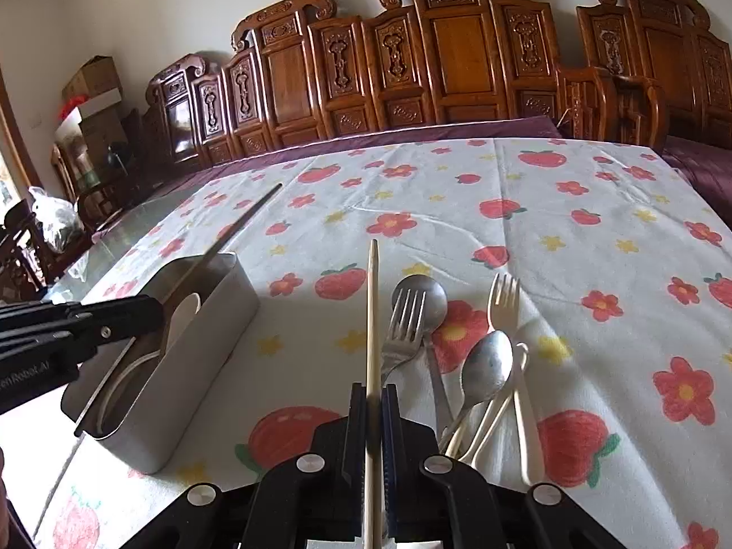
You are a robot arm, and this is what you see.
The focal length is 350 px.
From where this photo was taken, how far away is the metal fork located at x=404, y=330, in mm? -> Looking through the camera, the metal fork located at x=404, y=330 is about 256 millimetres away.
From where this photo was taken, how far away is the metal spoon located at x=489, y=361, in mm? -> Looking through the camera, the metal spoon located at x=489, y=361 is about 196 millimetres away.
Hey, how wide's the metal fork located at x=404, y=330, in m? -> A gripper closing on the metal fork located at x=404, y=330 needs an opening of about 0.026 metres.
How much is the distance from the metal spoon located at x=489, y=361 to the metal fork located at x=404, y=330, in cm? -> The 3D distance between the metal spoon located at x=489, y=361 and the metal fork located at x=404, y=330 comes to 7.7 centimetres.
